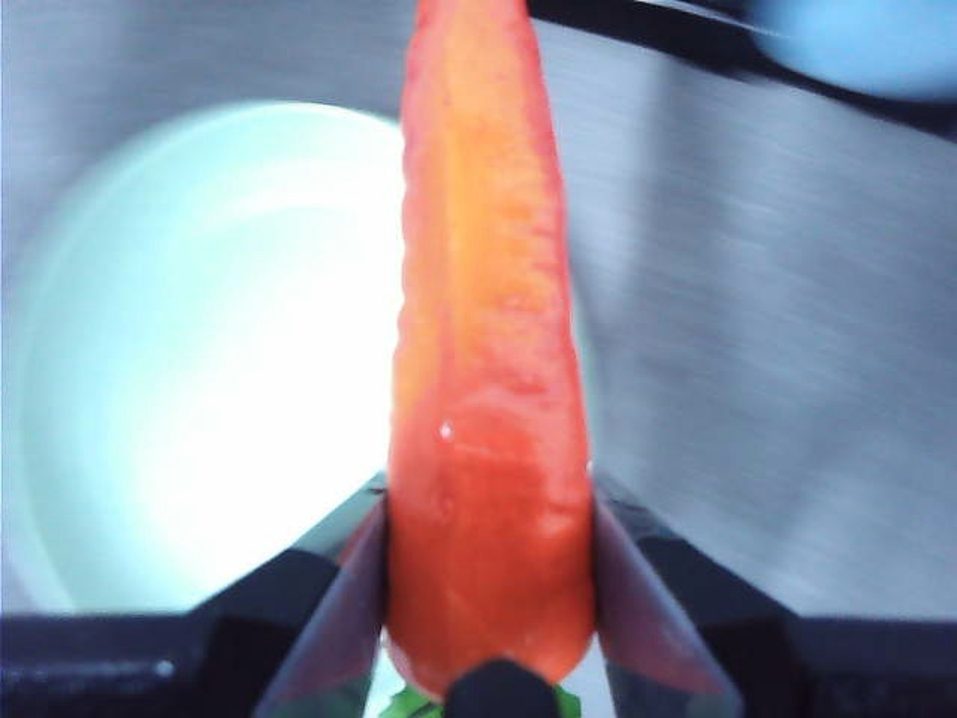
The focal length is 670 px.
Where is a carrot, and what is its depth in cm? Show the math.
Pixel: (488, 376)
Edges: (394, 360), (575, 357)
Apparent size = √((575 − 394)² + (360 − 357)²) = 181 px
Physical size ≈ 3.1 cm
Depth = focal length × physical size ÷ apparent size = 670 × 3.1 ÷ 181 = 11.5 cm
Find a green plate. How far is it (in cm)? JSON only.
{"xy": [195, 344], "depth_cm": 24.6}
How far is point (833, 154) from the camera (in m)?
0.219
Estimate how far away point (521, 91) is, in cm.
12.3
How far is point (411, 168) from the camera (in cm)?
12.5
